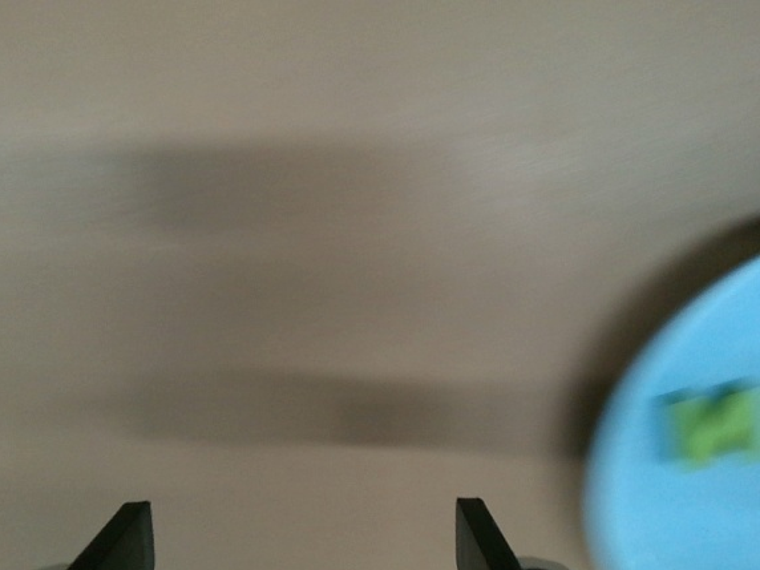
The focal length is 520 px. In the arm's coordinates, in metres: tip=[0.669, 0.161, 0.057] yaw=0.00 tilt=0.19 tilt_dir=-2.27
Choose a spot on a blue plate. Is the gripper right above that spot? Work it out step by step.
Blue plate: pixel (672, 488)
Spot straight below the gripper: (328, 424)
Gap right in the picture ≈ 0.140 m
Gap up in the picture ≈ -0.020 m
Picture right, in the arm's axes = (cos(yaw), sin(yaw)) = (cos(0.00), sin(0.00)) = (1.000, 0.000)
Picture up, in the arm's axes = (-sin(yaw), cos(yaw)) = (0.000, 1.000)
Move = gap right · picture right + gap up · picture up = 0.140 · (1.000, 0.000) + (-0.020) · (0.000, 1.000) = (0.140, -0.020) m
Target = tip + move = (0.669, 0.161) + (0.140, -0.020) = (0.809, 0.141) m
Length of the move = √(0.140² + (-0.020)²) = 0.141 m
Lined up (within 0.02 m)? 0.141 ≥ 0.02, so no
